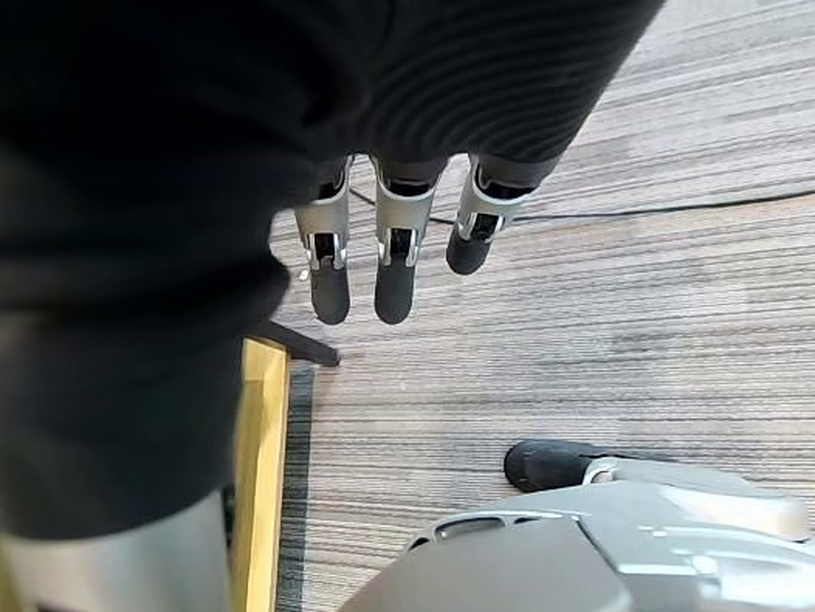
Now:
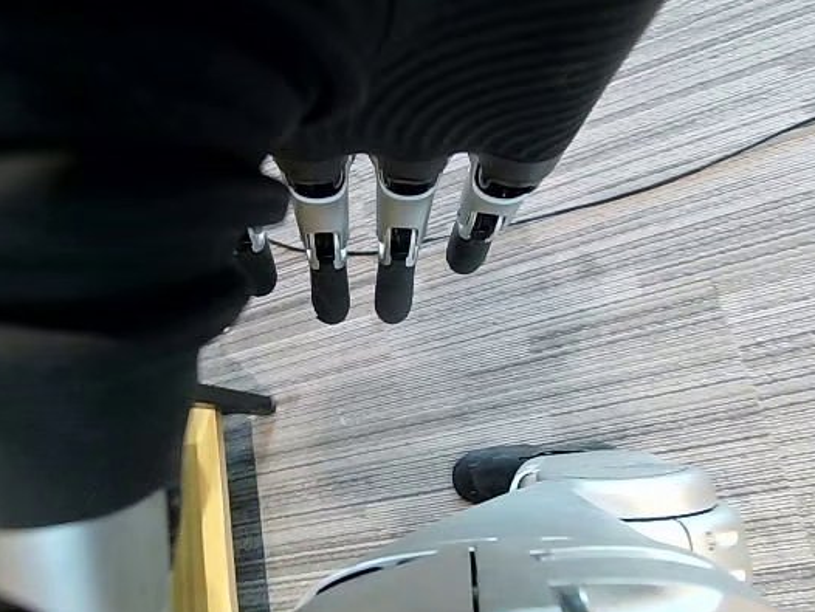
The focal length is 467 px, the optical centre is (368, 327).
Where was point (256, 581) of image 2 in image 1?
[296, 519]
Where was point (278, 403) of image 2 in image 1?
[342, 357]
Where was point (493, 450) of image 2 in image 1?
[552, 442]
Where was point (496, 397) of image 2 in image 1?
[565, 390]
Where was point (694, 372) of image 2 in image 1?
[787, 403]
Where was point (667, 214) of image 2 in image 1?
[792, 229]
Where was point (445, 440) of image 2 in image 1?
[503, 424]
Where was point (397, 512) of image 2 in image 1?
[442, 483]
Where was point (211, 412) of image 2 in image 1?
[282, 353]
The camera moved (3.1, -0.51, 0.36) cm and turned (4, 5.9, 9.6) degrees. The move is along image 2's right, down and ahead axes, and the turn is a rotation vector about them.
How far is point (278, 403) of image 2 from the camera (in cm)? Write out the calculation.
Same point in image 1: (342, 357)
Lens distortion: small
Without the rotation = (342, 357) rotated by (-4, -5.9, -9.6) degrees = (301, 398)
Parallax in x = 301 - 278 = 23 px
Pixels from centre = 301 - 368 = -67 px
Depth = (focal length * move right - pixels from centre * move ahead) / parallax = (467 * 3.1 - (-67) * 0.36) / 23 = (1447.7 - (-24.12)) / 23 = 1471.82 / 23 = 64.0 cm
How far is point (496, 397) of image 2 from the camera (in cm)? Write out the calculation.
Same point in image 1: (565, 390)
Lens distortion: small
Without the rotation = (565, 390) rotated by (-4, -5.9, -9.6) degrees = (522, 391)
Parallax in x = 522 - 496 = 26 px
Pixels from centre = 522 - 368 = 154 px
Depth = (focal length * move right - pixels from centre * move ahead) / parallax = (467 * 3.1 - 154 * 0.36) / 26 = (1447.7 - 55.44) / 26 = 1392.26 / 26 = 53.5 cm
